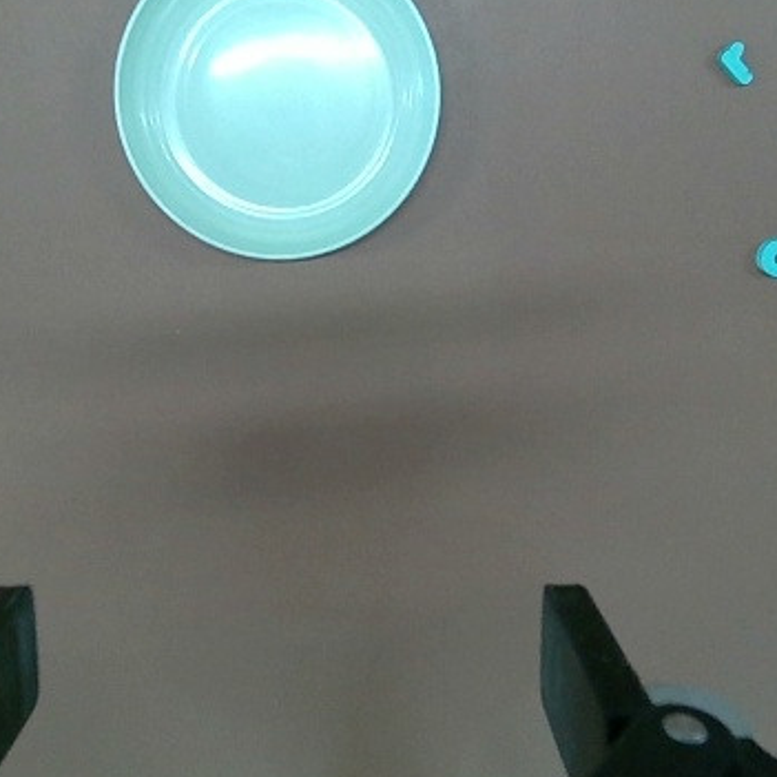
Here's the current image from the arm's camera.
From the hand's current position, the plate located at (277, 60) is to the left.
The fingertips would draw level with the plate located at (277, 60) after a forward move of 385 mm.
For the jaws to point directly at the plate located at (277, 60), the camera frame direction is up.
